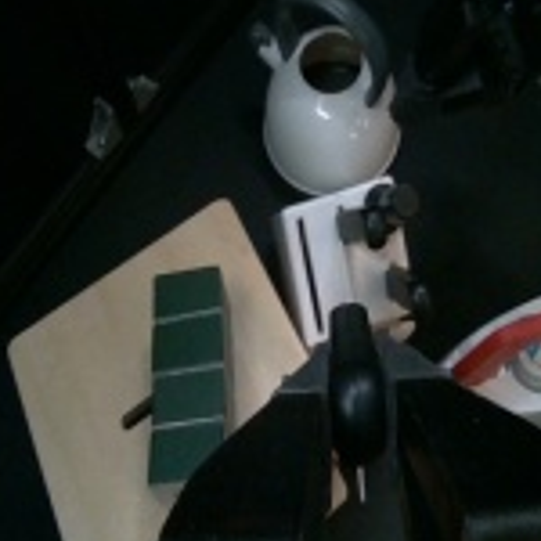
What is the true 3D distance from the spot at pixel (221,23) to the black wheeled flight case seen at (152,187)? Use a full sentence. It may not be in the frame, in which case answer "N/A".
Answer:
N/A
Quick one: the wooden cutting board seen at (135,445) or the spot at pixel (142,236), which is farther out from the camera? Use a full sentence. It may not be in the frame, in which case answer "N/A".
Answer:
In this photo, of the spot at pixel (142,236) and the wooden cutting board seen at (135,445), the more distant one is the spot at pixel (142,236).
